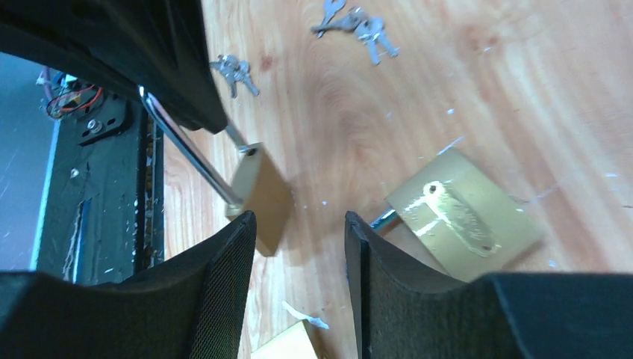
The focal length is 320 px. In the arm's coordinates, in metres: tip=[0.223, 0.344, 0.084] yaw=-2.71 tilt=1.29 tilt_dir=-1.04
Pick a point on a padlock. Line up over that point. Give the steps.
Padlock: at (257, 192)
Where the gripper would land: (336, 246)
Gap right in the picture ≈ -0.032 m
Gap up in the picture ≈ 0.022 m
Picture right, in the arm's axes = (cos(yaw), sin(yaw)) = (cos(-2.71), sin(-2.71)) = (-0.908, -0.418)
Picture up, in the arm's axes = (-sin(yaw), cos(yaw)) = (0.418, -0.908)
Move = gap right · picture right + gap up · picture up = -0.032 · (-0.908, -0.418) + 0.022 · (0.418, -0.908) = (0.038, -0.007) m
Target = tip + move = (0.223, 0.344) + (0.038, -0.007) = (0.261, 0.337) m
Distance to move = √(0.038² + (-0.007)²) = 0.039 m
Already lined up (within 0.02 m)? 0.039 ≥ 0.02, so no
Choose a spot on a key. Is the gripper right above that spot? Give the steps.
Key: at (363, 33)
Where the gripper would land: (336, 246)
Gap right in the picture ≈ 0.029 m
Gap up in the picture ≈ 0.163 m
Picture right, in the arm's axes = (cos(yaw), sin(yaw)) = (cos(-2.71), sin(-2.71)) = (-0.908, -0.418)
Picture up, in the arm's axes = (-sin(yaw), cos(yaw)) = (0.418, -0.908)
Move = gap right · picture right + gap up · picture up = 0.029 · (-0.908, -0.418) + 0.163 · (0.418, -0.908) = (0.042, -0.160) m
Target = tip + move = (0.223, 0.344) + (0.042, -0.160) = (0.265, 0.184) m
Distance to move = √(0.042² + (-0.160)²) = 0.165 m
Lined up (within 0.02 m)? 0.165 ≥ 0.02, so no
